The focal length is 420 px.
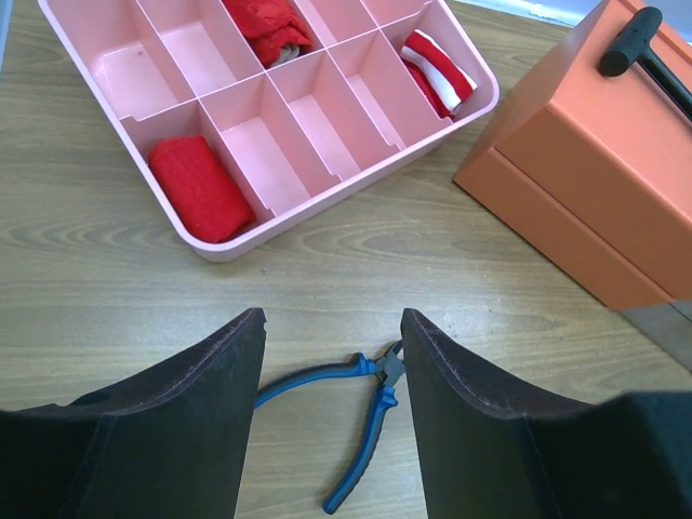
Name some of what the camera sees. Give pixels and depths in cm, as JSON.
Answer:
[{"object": "blue pliers", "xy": [373, 416], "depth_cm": 35.6}]

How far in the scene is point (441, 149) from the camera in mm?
452

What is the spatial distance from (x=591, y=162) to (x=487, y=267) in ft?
0.469

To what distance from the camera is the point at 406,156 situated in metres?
0.345

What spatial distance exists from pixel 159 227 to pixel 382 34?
26.1cm

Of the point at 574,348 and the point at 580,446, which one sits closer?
the point at 580,446

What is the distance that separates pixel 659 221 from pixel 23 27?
56.0 centimetres

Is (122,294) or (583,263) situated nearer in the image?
(122,294)

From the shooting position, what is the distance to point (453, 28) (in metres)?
0.386

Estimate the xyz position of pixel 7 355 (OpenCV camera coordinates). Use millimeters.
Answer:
(-253, 67, 309)

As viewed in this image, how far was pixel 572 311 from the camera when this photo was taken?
452 millimetres

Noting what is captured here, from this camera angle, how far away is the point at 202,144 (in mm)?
328

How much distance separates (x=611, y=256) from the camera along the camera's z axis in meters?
0.398

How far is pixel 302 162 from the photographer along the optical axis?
37.4 centimetres

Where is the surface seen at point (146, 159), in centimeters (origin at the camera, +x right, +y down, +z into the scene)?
(-16.1, -8.4, 33.5)

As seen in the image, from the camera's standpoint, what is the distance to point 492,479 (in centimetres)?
6.1

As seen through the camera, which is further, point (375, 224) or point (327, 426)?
point (375, 224)

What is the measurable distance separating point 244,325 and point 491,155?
323mm
